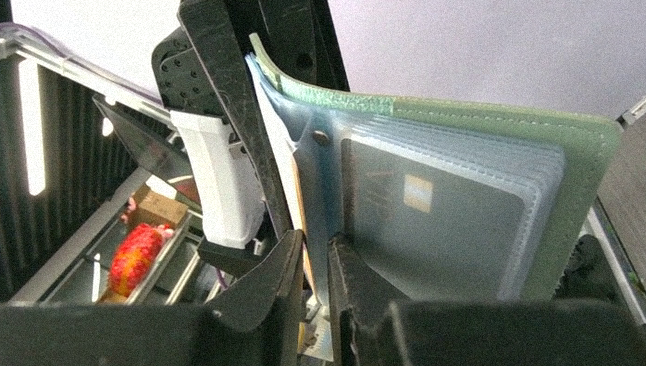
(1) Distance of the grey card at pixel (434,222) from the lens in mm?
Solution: 120 millimeters.
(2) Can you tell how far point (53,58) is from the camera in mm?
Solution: Looks like 716 millimeters.
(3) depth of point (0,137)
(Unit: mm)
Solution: 2517 millimeters, roughly.
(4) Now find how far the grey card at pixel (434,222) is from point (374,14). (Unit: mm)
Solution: It's about 530 millimeters.
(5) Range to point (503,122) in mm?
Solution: Estimated at 98 millimeters.
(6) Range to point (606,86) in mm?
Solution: The depth is 577 millimeters.
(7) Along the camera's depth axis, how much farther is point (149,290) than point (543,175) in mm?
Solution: About 3795 millimeters further away.
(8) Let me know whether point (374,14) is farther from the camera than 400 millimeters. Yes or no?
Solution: yes
